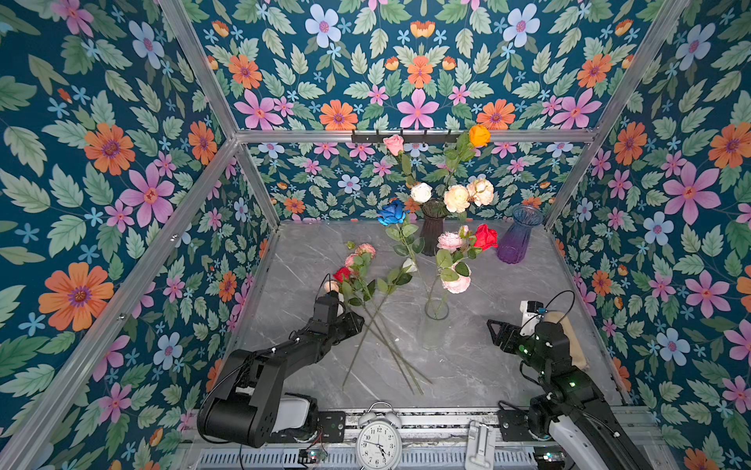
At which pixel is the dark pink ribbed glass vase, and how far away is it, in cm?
(432, 211), 93.0 cm
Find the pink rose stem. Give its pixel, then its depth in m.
(394, 143), 0.845 m
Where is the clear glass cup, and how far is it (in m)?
(436, 311), 0.789 m
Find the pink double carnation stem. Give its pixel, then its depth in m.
(455, 274), 0.640 m
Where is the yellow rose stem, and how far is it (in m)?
(479, 135), 0.861 m
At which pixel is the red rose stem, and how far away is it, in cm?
(485, 237), 59.5 cm
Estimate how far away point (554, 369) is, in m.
0.60
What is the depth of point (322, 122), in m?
0.93
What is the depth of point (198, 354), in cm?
80.9
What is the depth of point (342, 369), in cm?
84.9
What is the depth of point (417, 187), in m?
0.72
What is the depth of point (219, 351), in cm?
90.3
